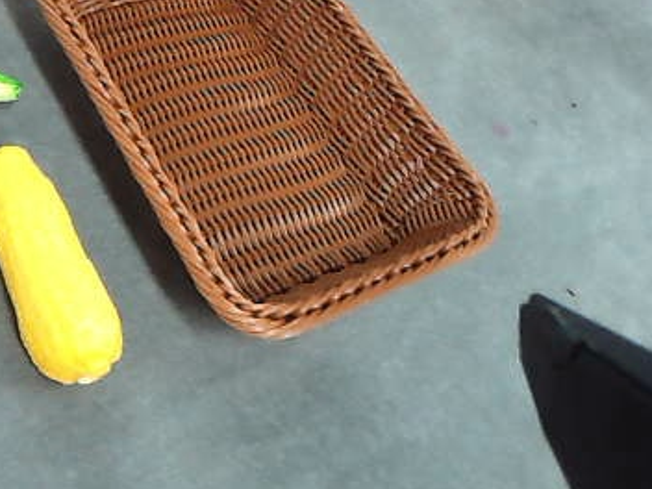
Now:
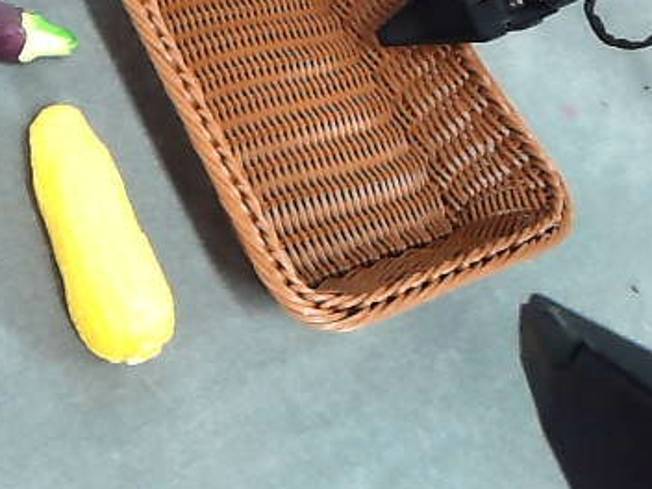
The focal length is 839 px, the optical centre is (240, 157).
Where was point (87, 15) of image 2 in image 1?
[34, 64]
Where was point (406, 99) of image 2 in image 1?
[341, 125]
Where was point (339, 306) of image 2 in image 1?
[277, 314]
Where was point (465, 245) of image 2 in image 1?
[397, 254]
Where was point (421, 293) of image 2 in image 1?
[354, 299]
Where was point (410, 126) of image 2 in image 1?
[346, 150]
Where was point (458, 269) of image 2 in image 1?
[389, 275]
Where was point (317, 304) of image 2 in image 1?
[255, 313]
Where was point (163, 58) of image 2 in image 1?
[102, 96]
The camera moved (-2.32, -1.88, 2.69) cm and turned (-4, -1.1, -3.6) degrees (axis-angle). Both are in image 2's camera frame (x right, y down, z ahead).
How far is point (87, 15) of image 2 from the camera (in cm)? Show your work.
In image 1: (34, 64)
Lens distortion: small
With the camera's turn undone = (34, 64) rotated by (4, 1.1, 3.6) degrees = (57, -8)
Parallax in x = 57 − 87 = -30 px
Pixels from centre = 57 − 240 = -183 px
Depth = (focal length × move right − pixels from centre × move ahead) ÷ parallax = (839 × (-2.32) − (-183) × 2.69) ÷ (-30) = (-1946.48 − (-492.27)) ÷ (-30) = -1454.21 ÷ (-30) = 48.5 cm
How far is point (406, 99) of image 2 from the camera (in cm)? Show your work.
In image 1: (341, 125)
Lens distortion: small
With the camera's turn undone = (341, 125) rotated by (4, 1.1, 3.6) degrees = (362, 73)
Parallax in x = 362 − 406 = -44 px
Pixels from centre = 362 − 240 = 122 px
Depth = (focal length × move right − pixels from centre × move ahead) ÷ parallax = (839 × (-2.32) − 122 × 2.69) ÷ (-44) = (-1946.48 − 328.18) ÷ (-44) = -2274.66 ÷ (-44) = 51.7 cm
